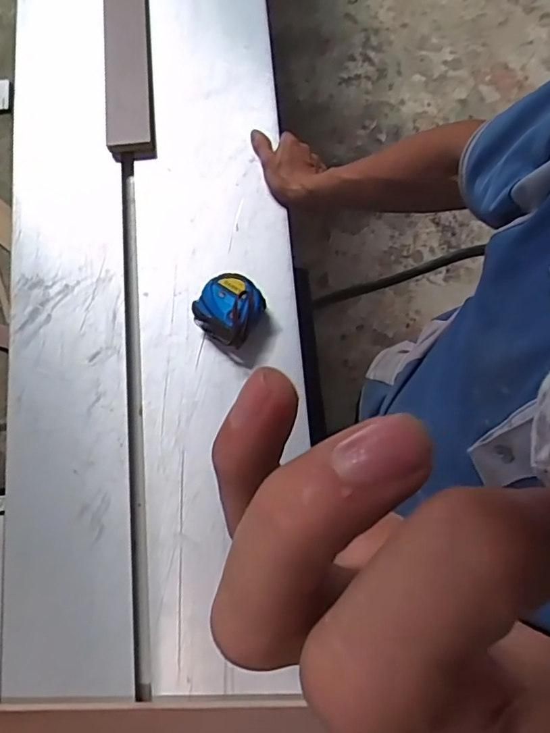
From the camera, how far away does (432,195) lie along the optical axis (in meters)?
0.544

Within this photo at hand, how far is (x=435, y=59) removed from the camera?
1.585 m

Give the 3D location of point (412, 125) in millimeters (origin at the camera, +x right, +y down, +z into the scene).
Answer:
(413, -726, 1587)

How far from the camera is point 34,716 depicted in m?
0.573

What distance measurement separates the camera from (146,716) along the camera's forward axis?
0.571m

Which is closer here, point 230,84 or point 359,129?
point 230,84

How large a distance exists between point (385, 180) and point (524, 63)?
53.05 inches

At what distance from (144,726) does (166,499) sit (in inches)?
9.29

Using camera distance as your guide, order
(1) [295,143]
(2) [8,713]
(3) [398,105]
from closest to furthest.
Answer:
(2) [8,713] < (1) [295,143] < (3) [398,105]

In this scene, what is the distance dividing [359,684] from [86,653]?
2.086 ft

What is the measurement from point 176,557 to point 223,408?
182 millimetres

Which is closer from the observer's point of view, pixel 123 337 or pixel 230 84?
pixel 123 337

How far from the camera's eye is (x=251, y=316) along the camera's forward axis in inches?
25.84

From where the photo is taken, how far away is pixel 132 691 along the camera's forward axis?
59.4cm

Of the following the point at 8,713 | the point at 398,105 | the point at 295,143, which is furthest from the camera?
the point at 398,105

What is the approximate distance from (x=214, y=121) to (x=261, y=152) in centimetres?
9.0

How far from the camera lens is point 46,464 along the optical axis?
63.8 centimetres

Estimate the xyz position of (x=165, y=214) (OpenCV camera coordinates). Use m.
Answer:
(-0.148, -0.206, 0.716)

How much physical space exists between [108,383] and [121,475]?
0.384 ft

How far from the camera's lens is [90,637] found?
1.979ft

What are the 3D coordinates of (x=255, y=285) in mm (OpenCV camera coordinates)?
(-24, -103, 665)

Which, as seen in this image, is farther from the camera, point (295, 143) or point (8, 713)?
point (295, 143)

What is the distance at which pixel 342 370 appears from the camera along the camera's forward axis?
1432 mm
